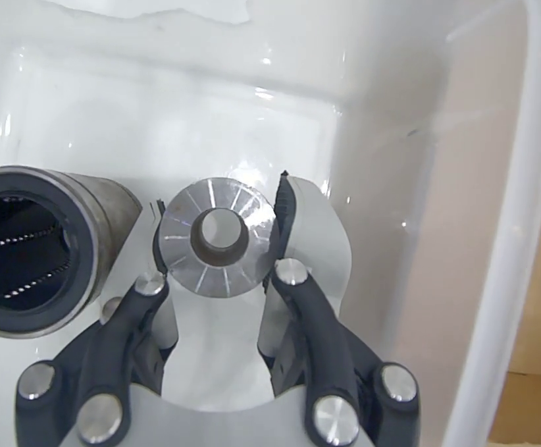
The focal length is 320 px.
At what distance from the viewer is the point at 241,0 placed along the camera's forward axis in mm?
95

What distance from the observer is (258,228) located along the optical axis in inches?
4.29

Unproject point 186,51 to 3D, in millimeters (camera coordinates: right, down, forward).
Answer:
(-38, -77, 131)

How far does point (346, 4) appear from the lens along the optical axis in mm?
93

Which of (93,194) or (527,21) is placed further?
(93,194)

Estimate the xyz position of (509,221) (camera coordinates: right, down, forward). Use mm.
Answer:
(56, 0, 77)

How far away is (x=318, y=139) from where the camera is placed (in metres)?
0.16

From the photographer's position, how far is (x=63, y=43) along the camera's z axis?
0.13 m

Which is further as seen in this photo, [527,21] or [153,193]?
[153,193]

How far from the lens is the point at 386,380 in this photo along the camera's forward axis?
74mm

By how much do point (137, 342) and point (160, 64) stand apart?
12.9 cm

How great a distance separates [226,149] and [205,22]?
0.198 feet

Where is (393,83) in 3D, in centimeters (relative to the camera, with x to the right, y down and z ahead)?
(4.9, -5.6, 12.7)

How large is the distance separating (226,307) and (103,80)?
131 millimetres

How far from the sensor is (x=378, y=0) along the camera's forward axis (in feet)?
0.29

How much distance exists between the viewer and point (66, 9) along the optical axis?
0.11m

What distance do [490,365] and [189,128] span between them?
0.14m

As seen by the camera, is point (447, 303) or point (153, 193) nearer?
point (447, 303)

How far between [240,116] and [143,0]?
6.8cm

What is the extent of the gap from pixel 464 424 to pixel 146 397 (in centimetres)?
7.6

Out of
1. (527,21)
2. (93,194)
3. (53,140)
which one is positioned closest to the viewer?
(527,21)

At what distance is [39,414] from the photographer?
59 mm

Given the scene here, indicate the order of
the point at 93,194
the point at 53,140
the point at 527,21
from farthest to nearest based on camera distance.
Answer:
the point at 53,140, the point at 93,194, the point at 527,21
